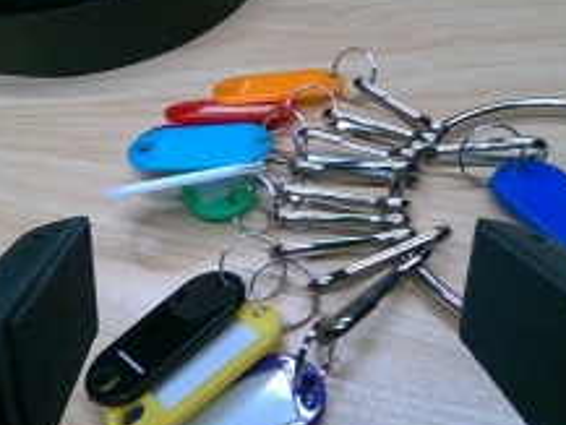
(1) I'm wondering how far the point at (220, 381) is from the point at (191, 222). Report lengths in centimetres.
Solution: 5.8 cm.
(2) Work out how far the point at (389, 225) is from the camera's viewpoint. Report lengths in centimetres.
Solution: 15.6 cm.
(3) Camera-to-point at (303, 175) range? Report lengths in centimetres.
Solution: 17.8 cm.
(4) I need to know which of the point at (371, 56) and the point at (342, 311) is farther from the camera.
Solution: The point at (371, 56).
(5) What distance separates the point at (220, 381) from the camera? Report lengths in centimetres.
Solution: 12.7 cm.
